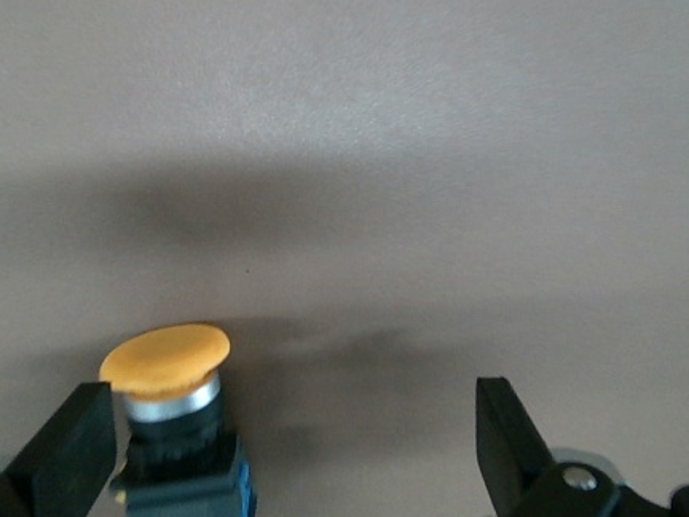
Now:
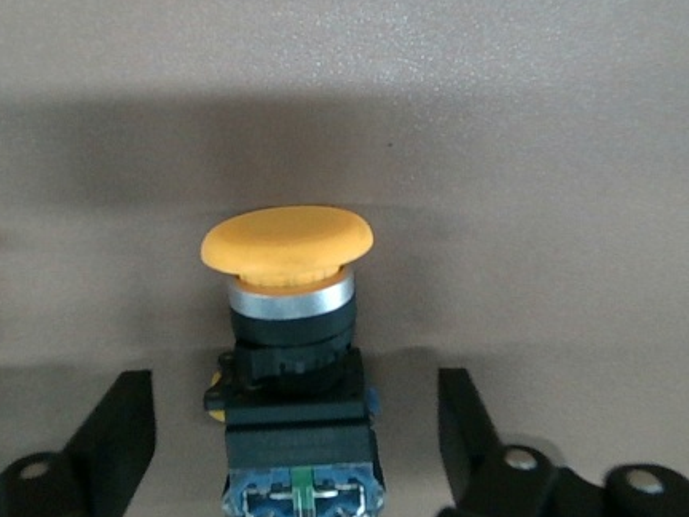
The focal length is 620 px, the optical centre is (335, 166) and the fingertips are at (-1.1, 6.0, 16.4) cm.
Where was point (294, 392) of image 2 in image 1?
[177, 473]
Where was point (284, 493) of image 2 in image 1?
out of view
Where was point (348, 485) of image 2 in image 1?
out of view
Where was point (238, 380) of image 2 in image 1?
[133, 470]
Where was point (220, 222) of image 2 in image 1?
[117, 346]
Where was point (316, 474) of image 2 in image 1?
out of view
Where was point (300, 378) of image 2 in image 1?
[180, 463]
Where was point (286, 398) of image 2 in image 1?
[170, 479]
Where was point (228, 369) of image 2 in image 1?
[129, 460]
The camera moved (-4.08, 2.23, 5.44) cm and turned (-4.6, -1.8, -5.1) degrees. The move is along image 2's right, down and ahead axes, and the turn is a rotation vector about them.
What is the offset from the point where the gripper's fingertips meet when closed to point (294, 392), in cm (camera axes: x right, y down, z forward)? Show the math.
Same point in image 1: (177, 473)
Lens distortion: small
Corrected for the turn = (177, 473) rotated by (4.6, 1.8, 5.1) degrees = (179, 398)
Parallax in x = 179 − 294 = -115 px
Pixels from centre = 179 − 335 = -156 px
Depth = (focal length × move right − pixels from centre × move ahead) / parallax = (620 × (-4.08) − (-156) × 5.44) / (-115) = (-2529.6 − (-848.64)) / (-115) = -1680.96 / (-115) = 14.6 cm
Right of the camera = (x − centre x) × depth / focal length = (294 − 335) × 14.6 / 620 = -1.0 cm
Down from the camera = (y − centre y) × depth / focal length = (392 − 166) × 14.6 / 620 = 5.3 cm
From the fingertips = (right, down, depth) − fingertips = (-1.0, 5.3, 14.6) − (-1.1, 6.0, 16.4) = (0.1, -0.7, -1.8) cm
Would closing now pinch that exact spot? yes
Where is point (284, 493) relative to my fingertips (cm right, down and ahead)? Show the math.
Same point in image 1: out of view, so can't triangulate
Depth ≈ 14.5 cm
Right of the camera = (x − centre x) × depth / focal length = (284 − 335) × 14.5 / 620 = -1.2 cm
Down from the camera = (y − centre y) × depth / focal length = (493 − 166) × 14.5 / 620 = 7.6 cm
From the fingertips = (right, down, depth) − fingertips = (-1.2, 7.6, 14.5) − (-1.1, 6.0, 16.4) = (-0.1, 1.6, -1.9) cm
Would closing now pinch that exact spot? maybe
